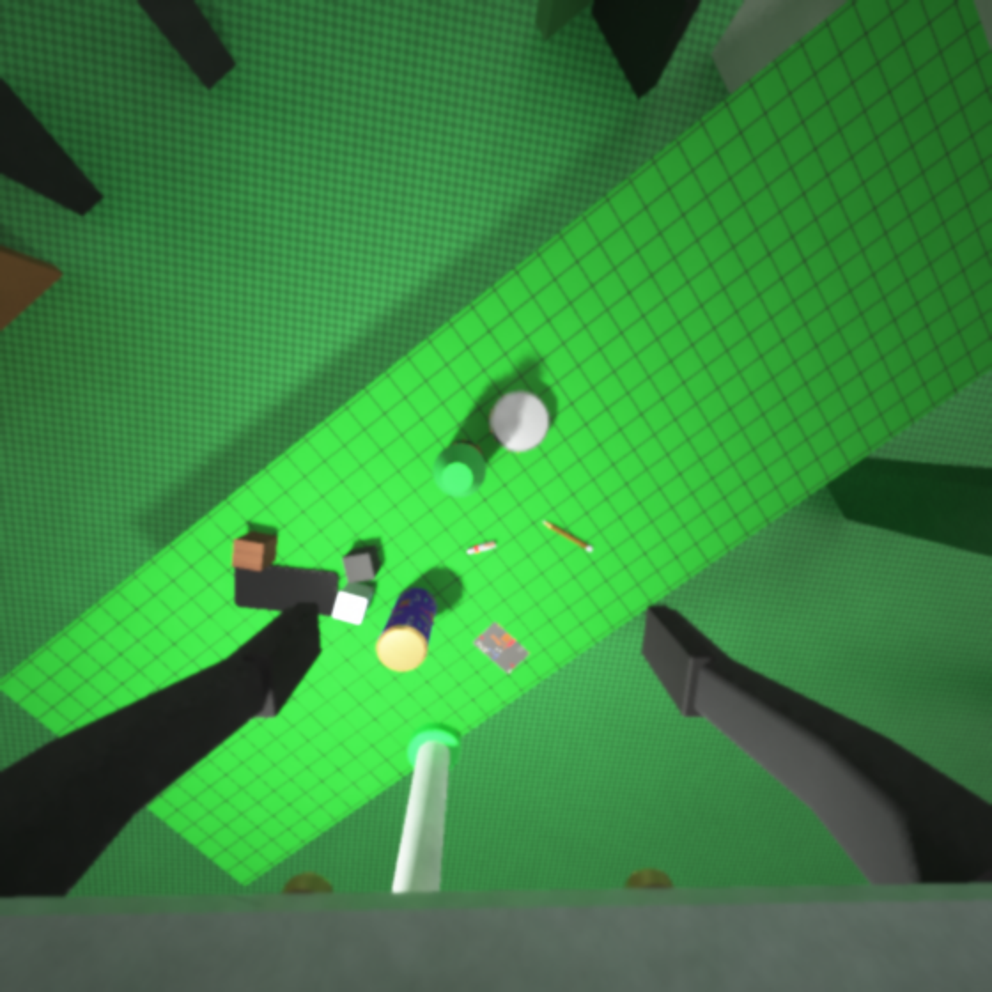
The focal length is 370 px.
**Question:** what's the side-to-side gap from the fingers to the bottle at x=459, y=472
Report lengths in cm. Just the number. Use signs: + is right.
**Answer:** -2.7

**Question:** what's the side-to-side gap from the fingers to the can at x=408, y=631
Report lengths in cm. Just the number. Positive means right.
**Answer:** -10.1

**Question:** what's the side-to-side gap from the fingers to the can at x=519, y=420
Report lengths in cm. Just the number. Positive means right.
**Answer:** +4.7

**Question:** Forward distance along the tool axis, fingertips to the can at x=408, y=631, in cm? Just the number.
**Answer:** 33.2

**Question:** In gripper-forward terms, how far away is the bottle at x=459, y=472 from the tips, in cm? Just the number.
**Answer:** 27.1

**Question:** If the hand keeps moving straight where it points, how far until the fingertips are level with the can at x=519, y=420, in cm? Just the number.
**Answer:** 42.6

